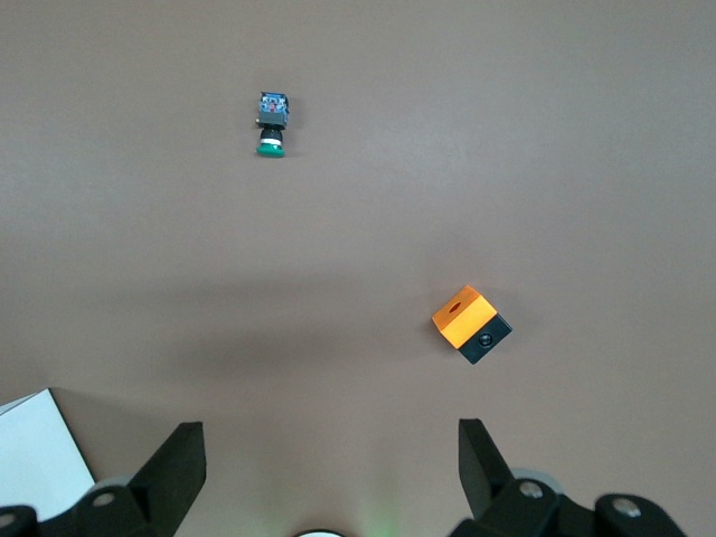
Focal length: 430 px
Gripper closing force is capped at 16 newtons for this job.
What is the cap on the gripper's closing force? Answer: 16 newtons
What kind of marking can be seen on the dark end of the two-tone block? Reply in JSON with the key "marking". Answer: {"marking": "circle"}
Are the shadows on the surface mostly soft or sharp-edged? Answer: The shadows are mostly soft and blurry.
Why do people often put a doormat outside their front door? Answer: It lets people wipe dirt and water off their shoes before they come inside.
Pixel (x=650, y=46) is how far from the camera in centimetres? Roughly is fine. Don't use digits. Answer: fifty-eight centimetres
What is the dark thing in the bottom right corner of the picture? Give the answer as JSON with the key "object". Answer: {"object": "gripper finger"}
